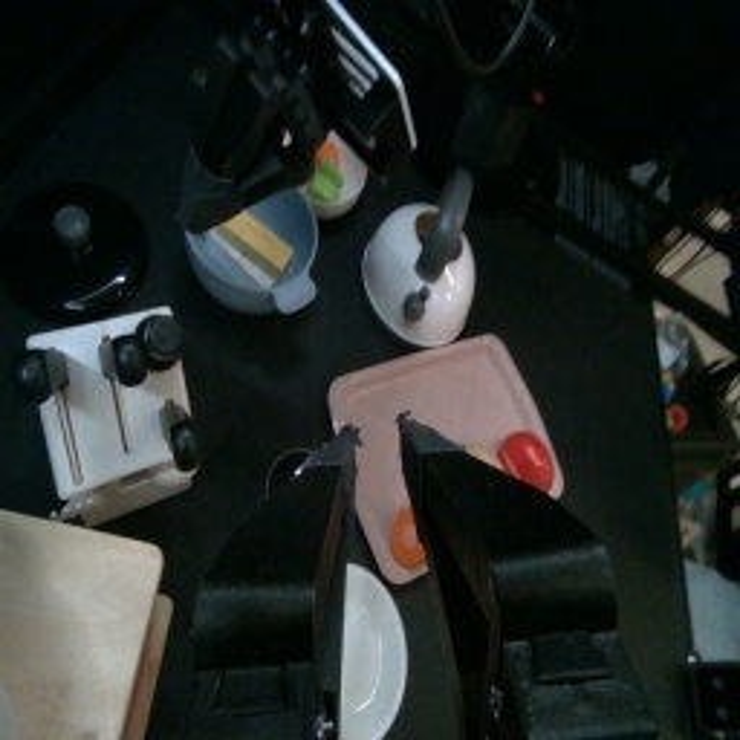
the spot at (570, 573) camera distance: 7 cm
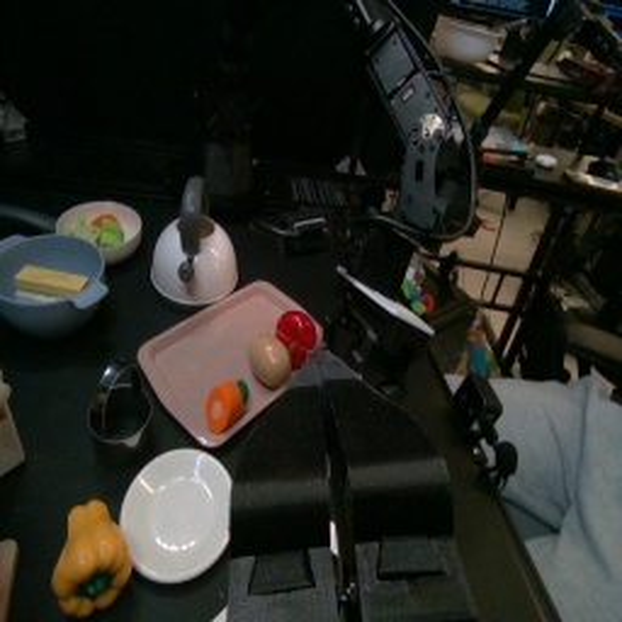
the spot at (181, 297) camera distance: 51 cm
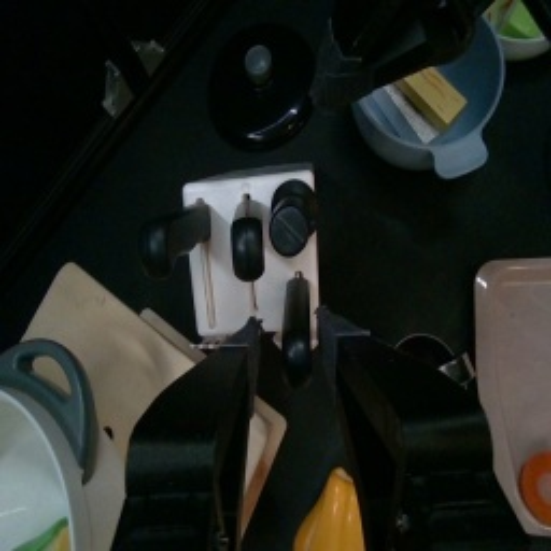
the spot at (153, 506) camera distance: 7 cm
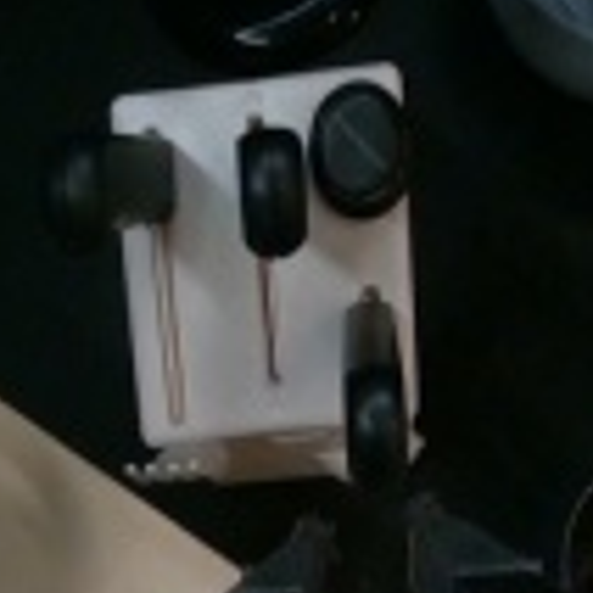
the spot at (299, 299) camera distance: 23 cm
